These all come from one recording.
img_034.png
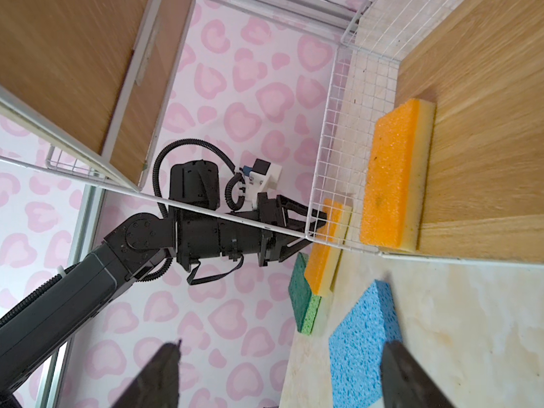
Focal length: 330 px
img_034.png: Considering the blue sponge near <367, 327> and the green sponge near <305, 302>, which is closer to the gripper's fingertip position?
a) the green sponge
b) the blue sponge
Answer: b
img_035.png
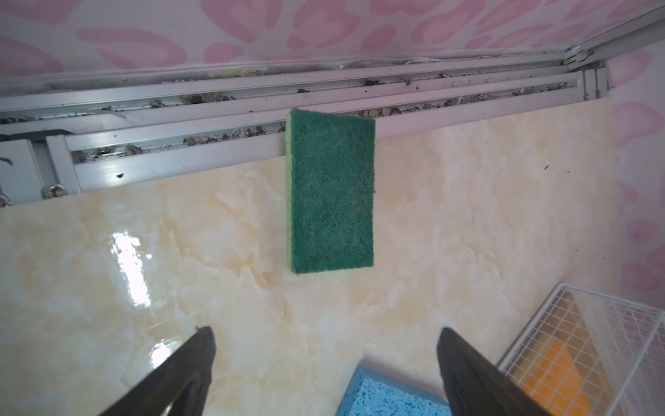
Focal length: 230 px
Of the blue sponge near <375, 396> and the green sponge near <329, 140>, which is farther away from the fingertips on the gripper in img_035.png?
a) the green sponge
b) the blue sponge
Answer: b
